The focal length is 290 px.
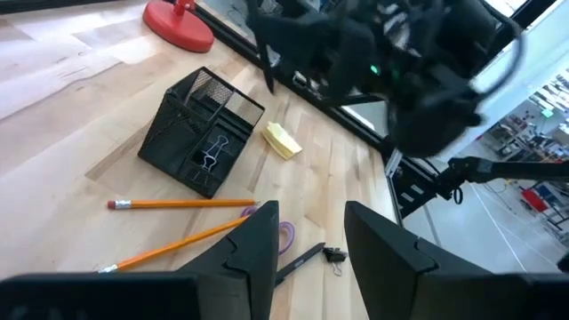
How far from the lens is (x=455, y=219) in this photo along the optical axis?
2.995 metres

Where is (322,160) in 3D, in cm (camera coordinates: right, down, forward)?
(6.8, -0.5, 56.2)

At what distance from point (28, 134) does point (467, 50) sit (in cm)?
39.8

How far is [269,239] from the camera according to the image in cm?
7.9

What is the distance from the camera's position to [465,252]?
2629 millimetres

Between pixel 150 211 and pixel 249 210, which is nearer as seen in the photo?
pixel 150 211

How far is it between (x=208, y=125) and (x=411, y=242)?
0.979ft

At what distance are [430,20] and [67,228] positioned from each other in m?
0.347

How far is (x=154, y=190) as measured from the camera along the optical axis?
11.74 inches

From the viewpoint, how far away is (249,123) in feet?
1.512

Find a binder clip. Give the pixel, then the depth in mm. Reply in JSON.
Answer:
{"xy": [211, 160], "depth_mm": 364}

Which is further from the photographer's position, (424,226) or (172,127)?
(424,226)

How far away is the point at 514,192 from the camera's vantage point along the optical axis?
479.1cm

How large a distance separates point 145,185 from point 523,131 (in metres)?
5.089

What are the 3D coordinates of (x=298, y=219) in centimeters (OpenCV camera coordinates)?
(1.5, 7.5, 38.5)

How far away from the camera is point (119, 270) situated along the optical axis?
0.236 metres

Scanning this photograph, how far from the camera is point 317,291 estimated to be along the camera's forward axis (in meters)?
0.327

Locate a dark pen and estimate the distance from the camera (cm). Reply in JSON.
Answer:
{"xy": [302, 260], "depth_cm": 33.8}

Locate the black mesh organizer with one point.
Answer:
(200, 133)

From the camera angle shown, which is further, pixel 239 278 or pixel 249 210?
pixel 249 210
